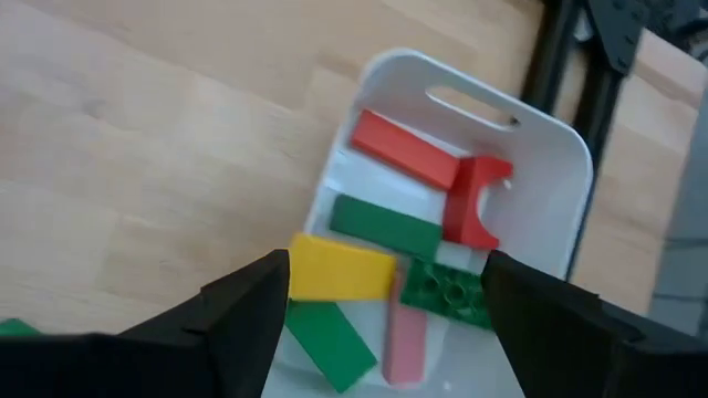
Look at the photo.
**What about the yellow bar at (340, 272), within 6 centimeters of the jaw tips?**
nope

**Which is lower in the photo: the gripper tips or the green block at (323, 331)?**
the green block at (323, 331)

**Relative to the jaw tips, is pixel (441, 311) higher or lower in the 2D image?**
lower

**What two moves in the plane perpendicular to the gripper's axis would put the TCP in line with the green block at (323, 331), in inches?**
left 1.2 and down 3.5

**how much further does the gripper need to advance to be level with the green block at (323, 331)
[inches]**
2.8

